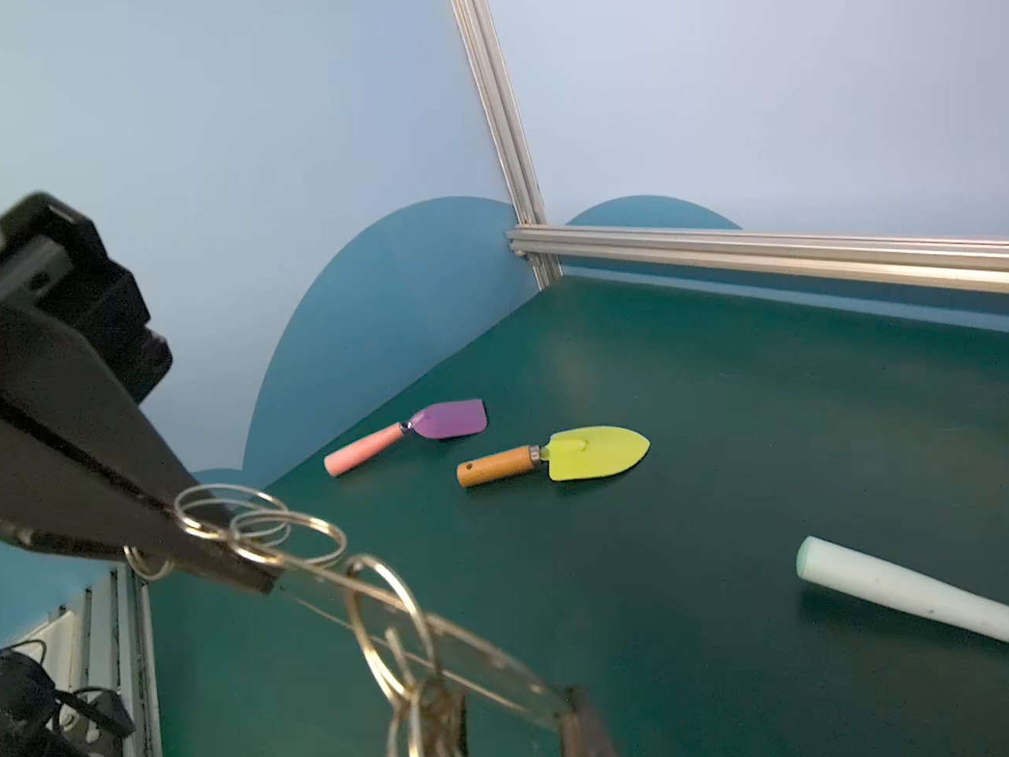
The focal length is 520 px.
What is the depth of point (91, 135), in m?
0.54
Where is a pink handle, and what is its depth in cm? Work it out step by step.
Pixel: (349, 457)
Edges: (326, 469), (403, 428)
Apparent size = sqrt((403 - 326)**2 + (469 - 428)**2) = 87 px
Physical size ~ 10.3 cm
Depth = focal length * physical size / apparent size = 520 * 10.3 / 87 = 61.6 cm
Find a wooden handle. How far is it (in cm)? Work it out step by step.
Pixel: (510, 463)
Edges: (457, 477), (533, 456)
Apparent size = sqrt((533 - 457)**2 + (477 - 456)**2) = 79 px
Physical size ~ 8.0 cm
Depth = focal length * physical size / apparent size = 520 * 8.0 / 79 = 52.7 cm
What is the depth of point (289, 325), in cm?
70.0
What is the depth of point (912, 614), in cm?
30.5
